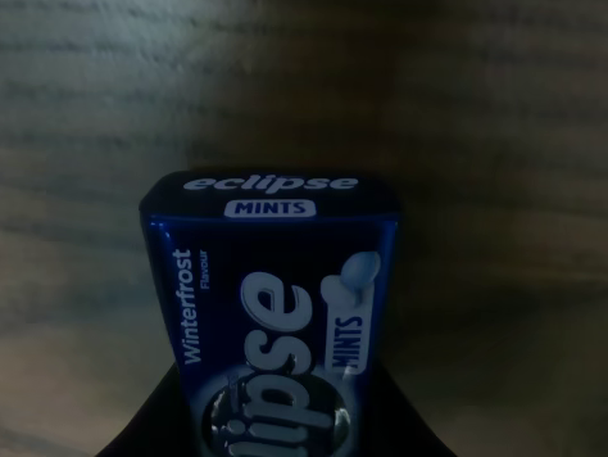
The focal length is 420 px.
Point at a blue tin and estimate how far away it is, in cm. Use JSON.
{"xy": [272, 315], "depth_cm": 6.5}
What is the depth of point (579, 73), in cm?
7.2
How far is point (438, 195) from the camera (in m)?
0.082
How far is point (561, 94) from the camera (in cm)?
7.3
